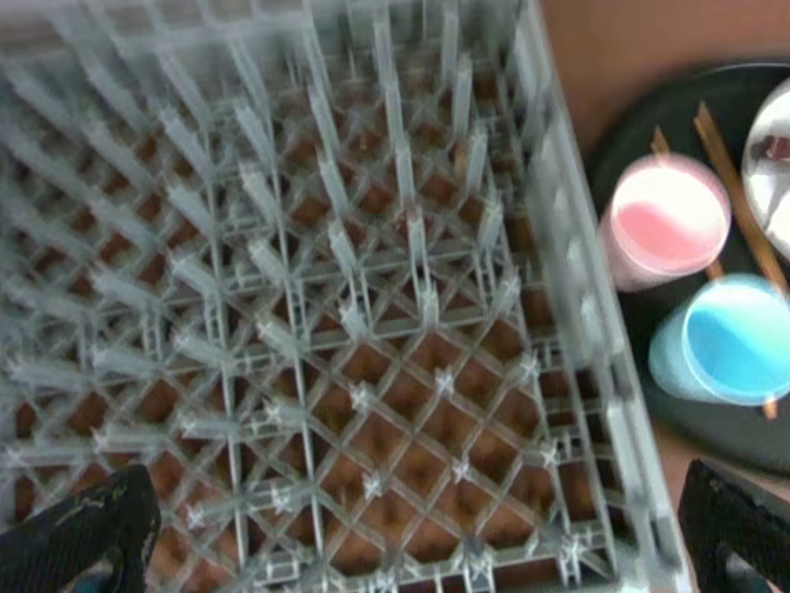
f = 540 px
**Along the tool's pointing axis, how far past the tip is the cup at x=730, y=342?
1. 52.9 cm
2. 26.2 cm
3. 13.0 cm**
2. 26.2 cm

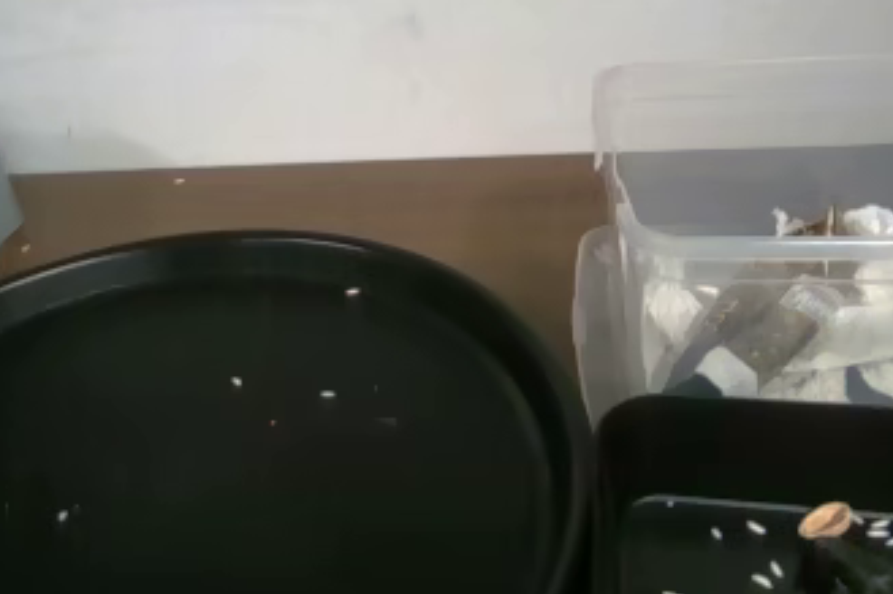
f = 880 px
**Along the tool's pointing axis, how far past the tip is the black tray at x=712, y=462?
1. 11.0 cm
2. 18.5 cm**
2. 18.5 cm

